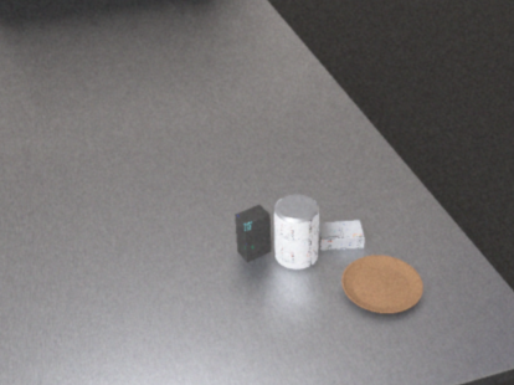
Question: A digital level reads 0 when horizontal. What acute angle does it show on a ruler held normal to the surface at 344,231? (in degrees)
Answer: 89 degrees

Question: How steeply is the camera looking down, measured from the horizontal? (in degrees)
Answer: 37 degrees

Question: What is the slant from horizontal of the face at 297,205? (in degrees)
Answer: 0 degrees

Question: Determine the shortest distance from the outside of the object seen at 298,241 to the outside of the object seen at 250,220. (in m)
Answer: 0.009 m

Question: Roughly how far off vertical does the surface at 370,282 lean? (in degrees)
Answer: 90 degrees

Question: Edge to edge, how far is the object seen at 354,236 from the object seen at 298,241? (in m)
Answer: 0.007 m

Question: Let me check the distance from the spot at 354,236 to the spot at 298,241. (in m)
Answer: 0.122 m

